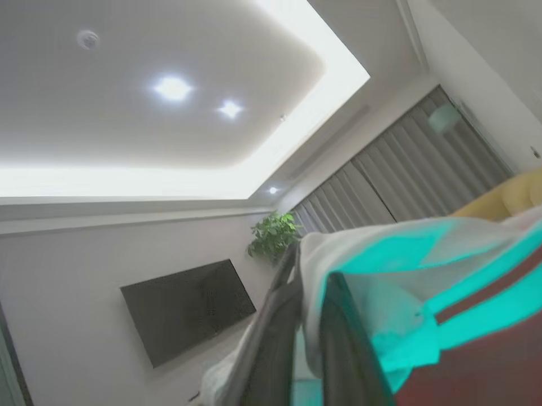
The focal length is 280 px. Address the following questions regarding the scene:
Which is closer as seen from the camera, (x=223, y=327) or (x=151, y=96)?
(x=151, y=96)

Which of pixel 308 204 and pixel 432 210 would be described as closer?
pixel 432 210

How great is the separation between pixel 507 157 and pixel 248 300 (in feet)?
10.501

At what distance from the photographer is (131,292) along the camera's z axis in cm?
245.1

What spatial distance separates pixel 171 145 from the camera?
276.4cm

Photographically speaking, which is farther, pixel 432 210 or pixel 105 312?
pixel 432 210

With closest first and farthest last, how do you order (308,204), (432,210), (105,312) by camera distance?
(105,312) < (432,210) < (308,204)

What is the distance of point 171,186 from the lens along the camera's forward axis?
3121mm

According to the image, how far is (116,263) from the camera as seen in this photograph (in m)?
2.609

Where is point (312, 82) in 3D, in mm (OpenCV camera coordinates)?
(437, -1248, 2960)

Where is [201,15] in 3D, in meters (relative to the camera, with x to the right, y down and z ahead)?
(-0.434, -1.188, 1.905)

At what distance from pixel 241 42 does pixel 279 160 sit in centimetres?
164.7

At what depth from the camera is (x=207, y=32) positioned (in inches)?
79.69

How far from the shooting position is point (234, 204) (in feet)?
13.071

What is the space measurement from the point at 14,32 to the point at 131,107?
77.2 centimetres

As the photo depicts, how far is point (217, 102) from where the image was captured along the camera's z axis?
2595 mm

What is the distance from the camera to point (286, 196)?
15.476 feet

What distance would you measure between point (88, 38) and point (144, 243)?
1.787 m

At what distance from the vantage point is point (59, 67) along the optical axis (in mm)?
1784

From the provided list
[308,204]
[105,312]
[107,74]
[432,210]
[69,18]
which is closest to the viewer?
[69,18]

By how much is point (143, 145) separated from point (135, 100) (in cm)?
49.4

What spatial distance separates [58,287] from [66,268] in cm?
17.7

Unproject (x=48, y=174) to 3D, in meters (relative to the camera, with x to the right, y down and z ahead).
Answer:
(-1.730, -0.217, 2.381)
